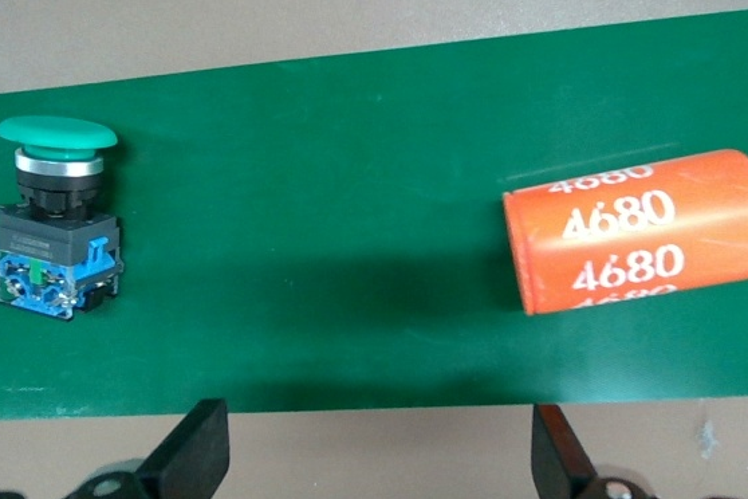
Robot self-check: advance 3.5 cm in gripper direction; still short of the green tray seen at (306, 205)?
[A] No [B] Yes

B

How far up or down in the gripper frame must the TCP shift to be aligned with the green tray?
[A] up 6.2 cm [B] down 6.2 cm

A

Determine the displacement, expressed in the gripper frame, that brings the fingertips to the green-capped button.
[A] right 13.2 cm, up 9.0 cm and forward 4.6 cm [B] left 13.2 cm, up 9.0 cm and forward 4.6 cm [C] right 13.2 cm, down 9.0 cm and forward 4.6 cm [D] left 13.2 cm, down 9.0 cm and forward 4.6 cm

B

how far left right up down to get on the orange cylinder
[A] right 9.8 cm and down 5.9 cm [B] left 9.8 cm and up 5.9 cm [C] left 9.8 cm and down 5.9 cm [D] right 9.8 cm and up 5.9 cm

D

